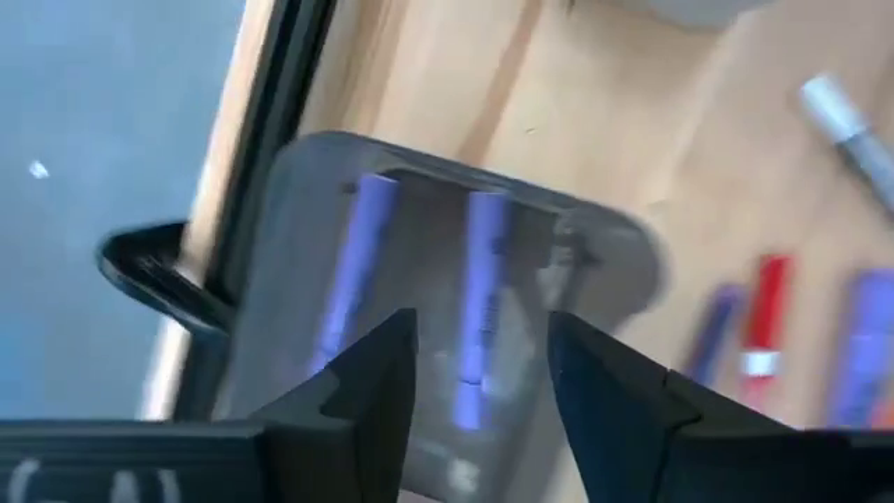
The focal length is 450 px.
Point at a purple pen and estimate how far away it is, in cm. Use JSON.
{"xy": [489, 203], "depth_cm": 22.0}
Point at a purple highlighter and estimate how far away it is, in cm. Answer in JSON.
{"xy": [858, 397], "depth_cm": 20.8}
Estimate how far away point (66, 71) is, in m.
1.056
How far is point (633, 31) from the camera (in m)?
0.208
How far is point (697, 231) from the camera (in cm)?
21.7
